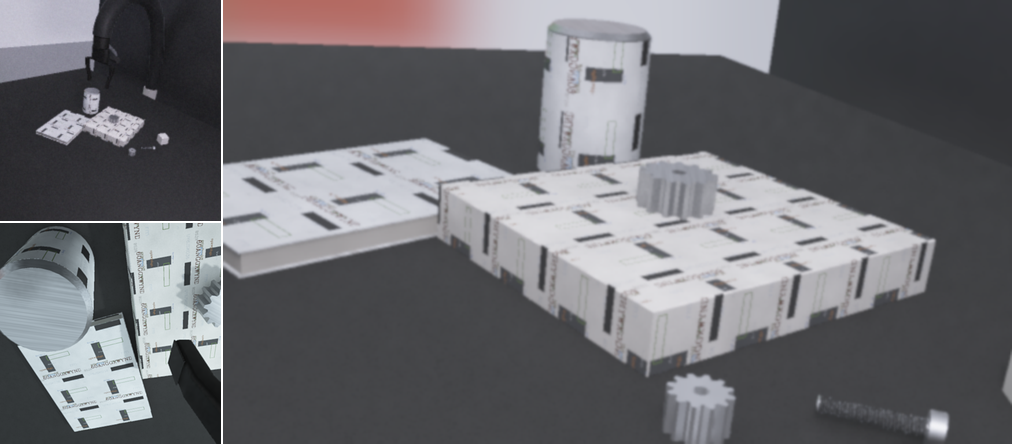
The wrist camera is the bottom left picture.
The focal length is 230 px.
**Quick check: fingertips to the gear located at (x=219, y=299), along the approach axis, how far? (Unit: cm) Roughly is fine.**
10 centimetres

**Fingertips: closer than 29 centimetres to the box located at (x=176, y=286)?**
yes

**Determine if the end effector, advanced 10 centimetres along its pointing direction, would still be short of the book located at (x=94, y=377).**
yes

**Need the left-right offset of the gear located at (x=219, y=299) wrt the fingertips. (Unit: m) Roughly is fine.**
right 0.13 metres

